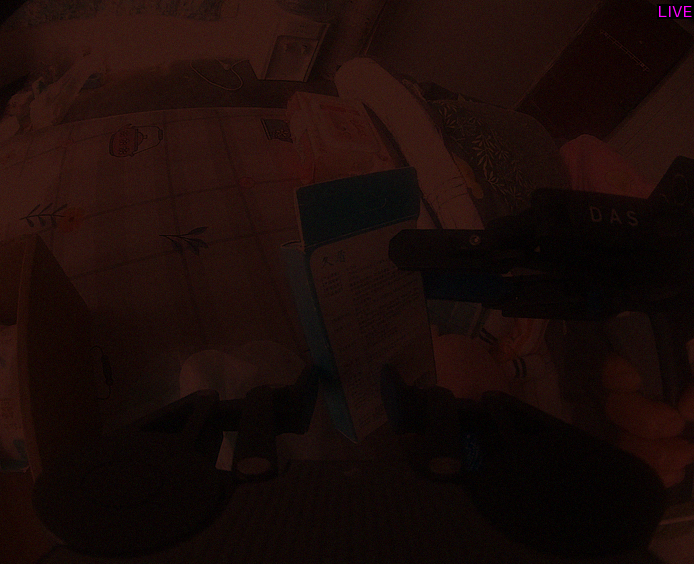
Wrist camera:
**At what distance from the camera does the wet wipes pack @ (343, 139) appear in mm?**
Looks like 357 millimeters.

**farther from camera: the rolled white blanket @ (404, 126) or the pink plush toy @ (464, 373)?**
The rolled white blanket is farther.

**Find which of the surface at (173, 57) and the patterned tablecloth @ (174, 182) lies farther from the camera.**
The surface at (173, 57) is more distant.

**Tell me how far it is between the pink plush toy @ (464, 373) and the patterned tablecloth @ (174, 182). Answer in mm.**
approx 358 millimeters

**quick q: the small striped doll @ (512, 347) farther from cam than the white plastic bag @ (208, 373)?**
yep

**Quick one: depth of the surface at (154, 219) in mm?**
Around 285 millimeters.

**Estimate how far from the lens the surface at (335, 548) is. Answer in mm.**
Approximately 40 millimeters.

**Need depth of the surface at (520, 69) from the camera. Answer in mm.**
Maybe 1867 millimeters.

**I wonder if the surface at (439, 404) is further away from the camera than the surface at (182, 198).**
nope

